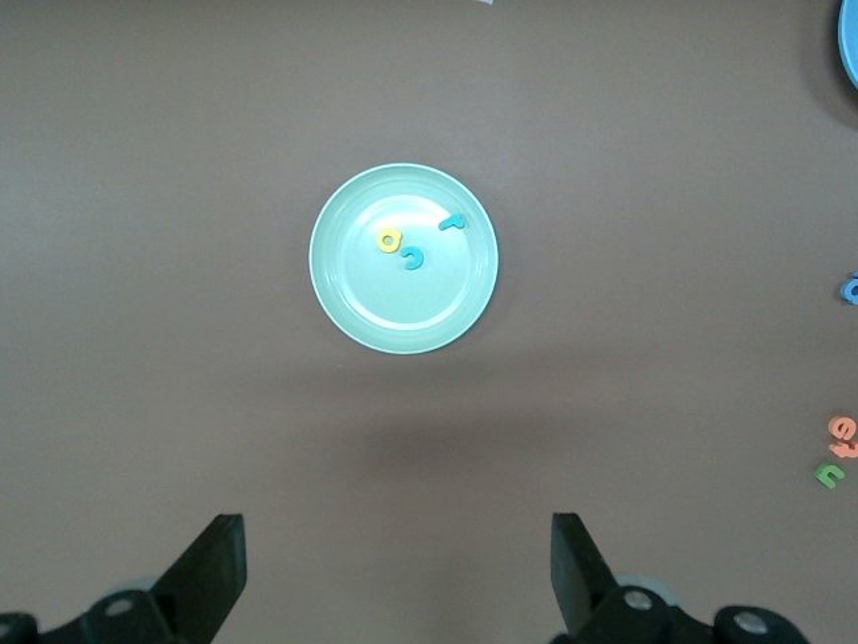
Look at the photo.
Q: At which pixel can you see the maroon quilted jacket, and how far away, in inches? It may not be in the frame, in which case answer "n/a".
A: n/a
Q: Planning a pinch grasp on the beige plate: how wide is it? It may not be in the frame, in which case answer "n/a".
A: n/a
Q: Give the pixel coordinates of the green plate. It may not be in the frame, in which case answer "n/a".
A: (x=357, y=297)
